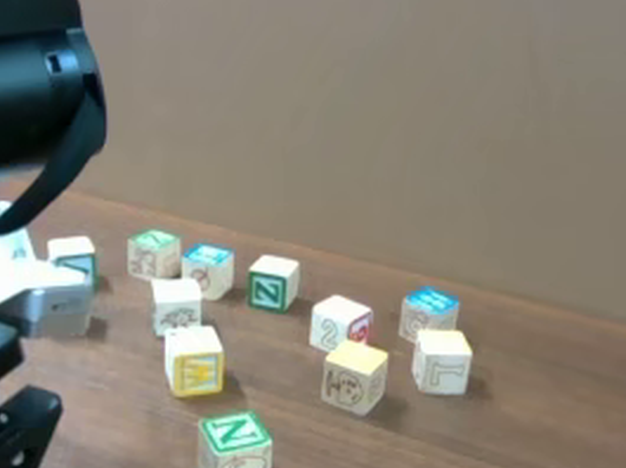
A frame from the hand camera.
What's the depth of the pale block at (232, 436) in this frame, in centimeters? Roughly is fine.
38
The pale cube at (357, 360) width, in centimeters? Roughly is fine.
4
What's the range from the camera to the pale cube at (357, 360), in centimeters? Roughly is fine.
46
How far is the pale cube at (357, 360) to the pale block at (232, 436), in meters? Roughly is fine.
0.11
